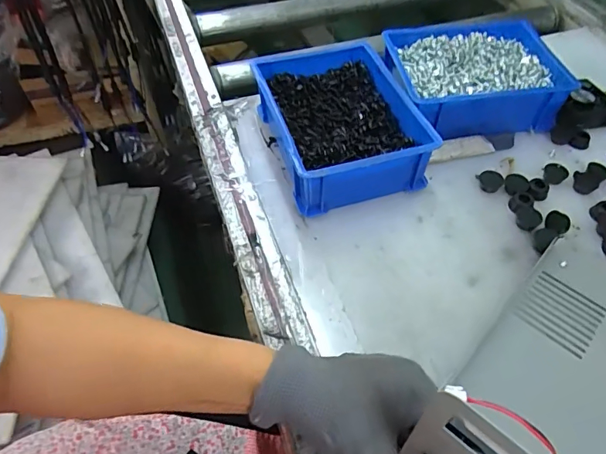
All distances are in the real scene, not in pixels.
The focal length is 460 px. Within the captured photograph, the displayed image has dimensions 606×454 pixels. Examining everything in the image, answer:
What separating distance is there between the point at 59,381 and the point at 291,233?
8.55 inches

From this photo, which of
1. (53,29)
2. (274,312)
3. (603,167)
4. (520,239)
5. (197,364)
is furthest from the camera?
(53,29)

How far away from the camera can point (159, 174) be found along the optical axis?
4.479ft

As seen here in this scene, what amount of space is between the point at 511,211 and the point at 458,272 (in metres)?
0.102

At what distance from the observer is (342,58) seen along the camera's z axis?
541 millimetres

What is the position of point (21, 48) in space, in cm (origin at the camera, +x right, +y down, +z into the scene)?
(-67.8, -43.2, 114.1)

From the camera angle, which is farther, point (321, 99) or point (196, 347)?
point (321, 99)

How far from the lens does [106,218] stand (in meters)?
1.128

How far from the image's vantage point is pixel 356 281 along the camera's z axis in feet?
1.350

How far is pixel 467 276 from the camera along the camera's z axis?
0.408 metres

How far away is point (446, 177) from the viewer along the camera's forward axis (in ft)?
1.608

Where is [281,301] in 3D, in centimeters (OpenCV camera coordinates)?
(-1.8, 6.5, 39.8)

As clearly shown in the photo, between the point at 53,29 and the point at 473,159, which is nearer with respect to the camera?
the point at 473,159

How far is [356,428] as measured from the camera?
265mm

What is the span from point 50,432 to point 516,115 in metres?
0.567

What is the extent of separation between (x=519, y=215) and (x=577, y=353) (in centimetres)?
14.9

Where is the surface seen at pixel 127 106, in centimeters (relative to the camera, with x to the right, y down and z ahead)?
(-45.3, -31.3, 121.4)

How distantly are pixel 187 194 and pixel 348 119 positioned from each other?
0.952 metres

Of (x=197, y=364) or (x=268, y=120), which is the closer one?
(x=197, y=364)

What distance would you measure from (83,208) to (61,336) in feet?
2.844

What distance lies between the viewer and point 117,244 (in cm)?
107.1

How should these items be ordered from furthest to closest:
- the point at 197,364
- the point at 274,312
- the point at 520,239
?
the point at 520,239
the point at 274,312
the point at 197,364

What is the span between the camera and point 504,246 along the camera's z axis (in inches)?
16.83
